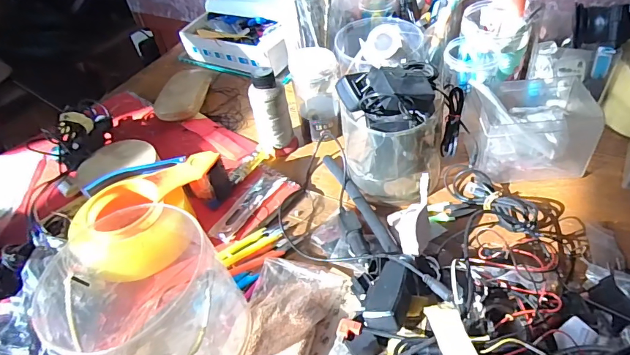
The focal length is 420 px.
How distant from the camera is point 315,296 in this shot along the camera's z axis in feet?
1.417

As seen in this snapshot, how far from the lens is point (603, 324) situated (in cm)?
34.4

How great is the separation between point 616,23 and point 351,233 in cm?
41.3

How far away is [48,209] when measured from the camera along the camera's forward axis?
537 millimetres

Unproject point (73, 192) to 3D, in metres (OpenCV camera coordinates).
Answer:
(-0.313, 0.018, 0.574)

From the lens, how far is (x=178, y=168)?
1.642ft

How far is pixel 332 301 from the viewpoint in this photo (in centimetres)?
43.3

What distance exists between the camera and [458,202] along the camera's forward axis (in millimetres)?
505

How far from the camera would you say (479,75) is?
0.569 meters

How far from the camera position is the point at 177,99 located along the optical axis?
25.60 inches

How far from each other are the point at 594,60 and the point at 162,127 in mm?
632

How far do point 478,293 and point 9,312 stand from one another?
451mm

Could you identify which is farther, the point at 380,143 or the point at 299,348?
the point at 380,143

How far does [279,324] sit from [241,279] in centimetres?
7.0

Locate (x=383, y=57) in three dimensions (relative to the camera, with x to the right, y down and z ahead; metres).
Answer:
(0.090, -0.156, 0.531)

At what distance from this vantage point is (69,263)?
0.452 meters

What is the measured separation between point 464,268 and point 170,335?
0.277m

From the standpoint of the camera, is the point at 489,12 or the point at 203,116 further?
the point at 203,116

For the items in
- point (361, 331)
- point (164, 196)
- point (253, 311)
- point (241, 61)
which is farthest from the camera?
point (241, 61)

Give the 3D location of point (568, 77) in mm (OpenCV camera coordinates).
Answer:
(352, -138, 544)

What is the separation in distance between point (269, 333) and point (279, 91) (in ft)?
0.988

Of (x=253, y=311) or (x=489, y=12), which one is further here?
(x=489, y=12)

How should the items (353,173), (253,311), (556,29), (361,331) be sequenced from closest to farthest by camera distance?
(361,331), (253,311), (353,173), (556,29)
